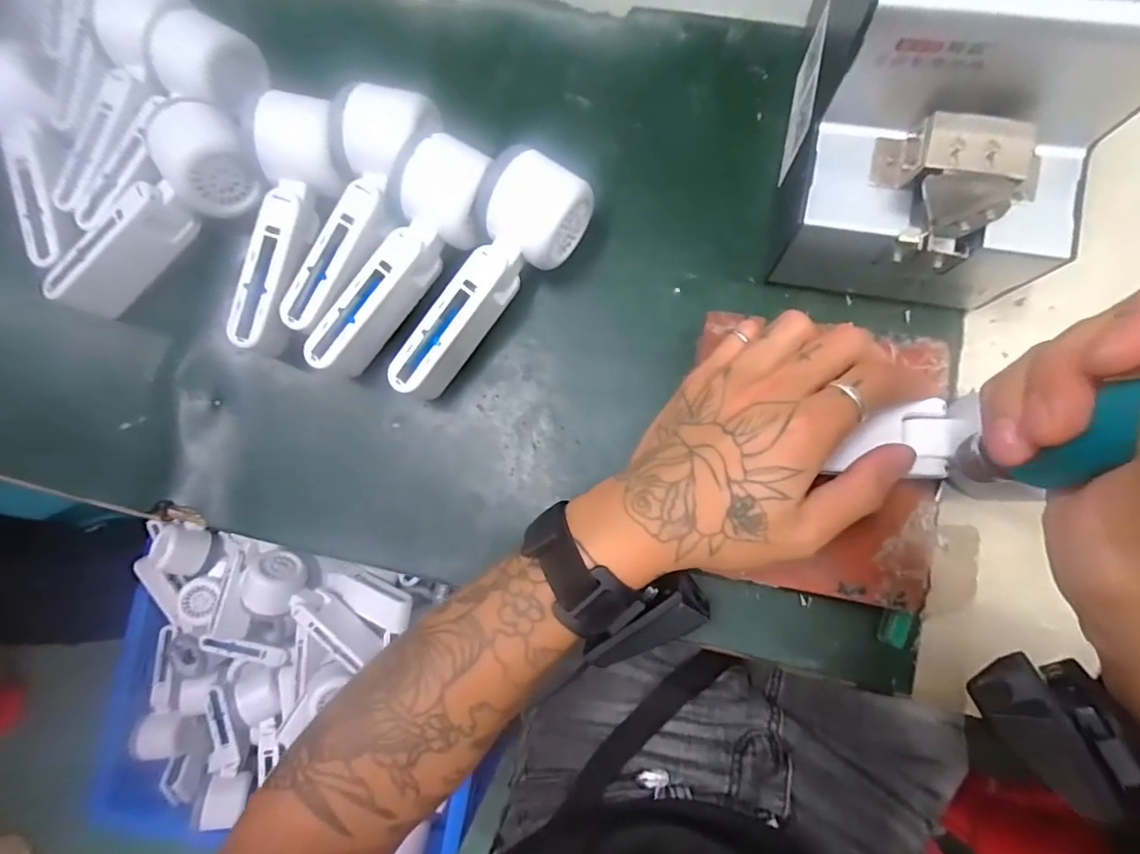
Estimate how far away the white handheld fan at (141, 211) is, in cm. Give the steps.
Endpoints: (229, 119), (95, 315)
Actual size ~ 15.9 cm
Size in the image = sqrt((229 - 95)**2 + (315 - 119)**2) = 237 px
Focal length ~ 540 px
Depth = focal length * actual size / size in the image = 540 * 15.9 / 237 = 36.2 cm
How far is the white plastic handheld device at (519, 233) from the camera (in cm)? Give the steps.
Endpoints: (551, 159), (427, 400)
Actual size ~ 16.8 cm
Size in the image = sqrt((551 - 427)**2 + (400 - 159)**2) = 271 px
Depth = focal length * actual size / size in the image = 540 * 16.8 / 271 = 33.5 cm
